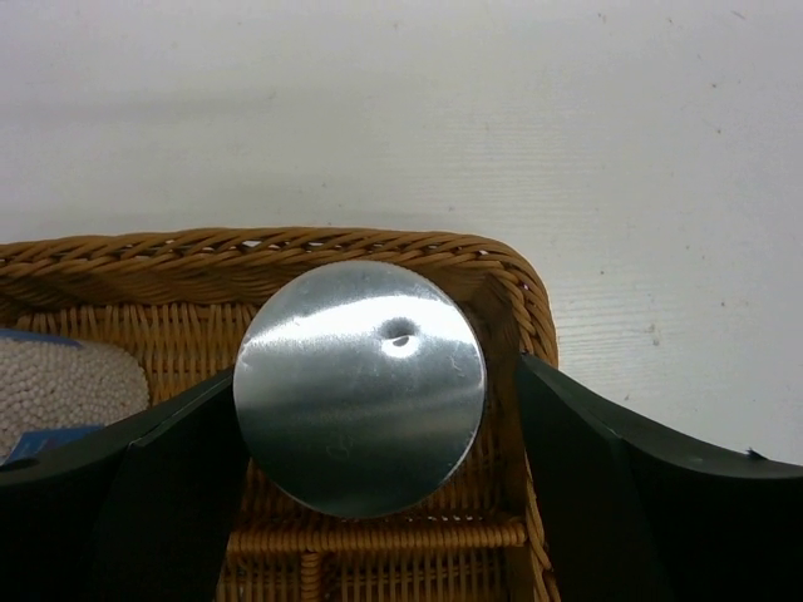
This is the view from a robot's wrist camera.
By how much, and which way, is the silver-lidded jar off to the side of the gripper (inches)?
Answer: 0.2 inches to the left
